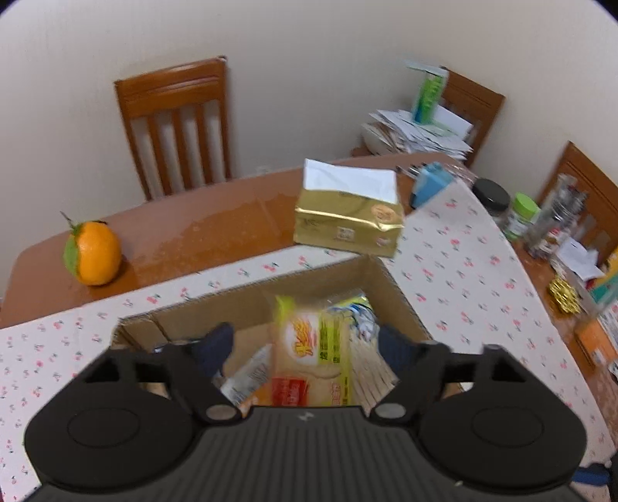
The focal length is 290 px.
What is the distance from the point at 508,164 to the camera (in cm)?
94.5

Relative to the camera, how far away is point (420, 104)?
3.024 feet

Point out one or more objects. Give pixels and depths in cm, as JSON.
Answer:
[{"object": "gold tissue pack", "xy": [348, 224], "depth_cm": 33.2}, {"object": "box", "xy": [387, 280], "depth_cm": 25.4}, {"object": "yellow rice-cracker pack", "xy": [313, 348], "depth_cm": 24.2}]

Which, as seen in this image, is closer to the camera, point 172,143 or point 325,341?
point 325,341

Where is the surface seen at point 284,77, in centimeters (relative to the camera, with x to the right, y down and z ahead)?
(-8.1, -67.7, 91.7)

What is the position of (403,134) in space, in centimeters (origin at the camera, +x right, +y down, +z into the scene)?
(34.8, -44.8, 92.1)

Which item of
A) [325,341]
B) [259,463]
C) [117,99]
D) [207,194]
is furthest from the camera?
[117,99]

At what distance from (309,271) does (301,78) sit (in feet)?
3.23

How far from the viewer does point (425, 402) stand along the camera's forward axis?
6.4cm

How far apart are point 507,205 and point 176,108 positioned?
0.96m

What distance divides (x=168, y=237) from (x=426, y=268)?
355 millimetres

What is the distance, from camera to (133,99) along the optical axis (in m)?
0.69

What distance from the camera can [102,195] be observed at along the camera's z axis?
919 mm

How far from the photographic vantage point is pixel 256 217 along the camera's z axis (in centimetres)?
40.8

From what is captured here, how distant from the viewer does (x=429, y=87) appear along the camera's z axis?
86.1 cm

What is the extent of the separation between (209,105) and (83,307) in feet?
2.69

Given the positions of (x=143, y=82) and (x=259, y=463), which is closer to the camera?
(x=259, y=463)

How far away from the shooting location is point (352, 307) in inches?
10.97
